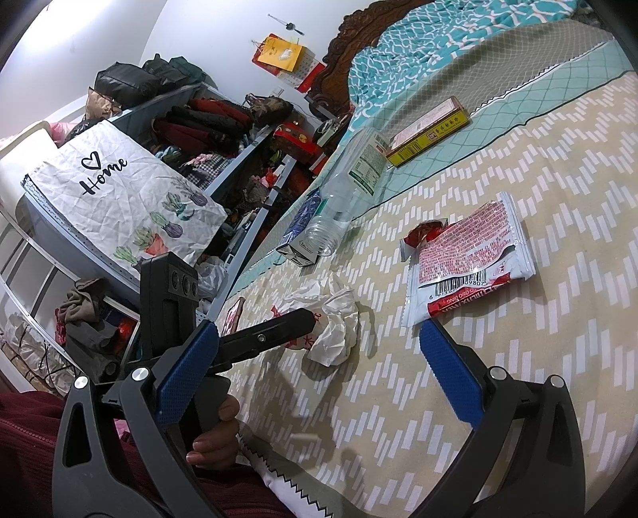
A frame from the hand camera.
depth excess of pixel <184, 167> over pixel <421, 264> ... 46 inches
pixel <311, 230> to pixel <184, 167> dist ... 57 inches
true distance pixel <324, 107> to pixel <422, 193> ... 85 inches
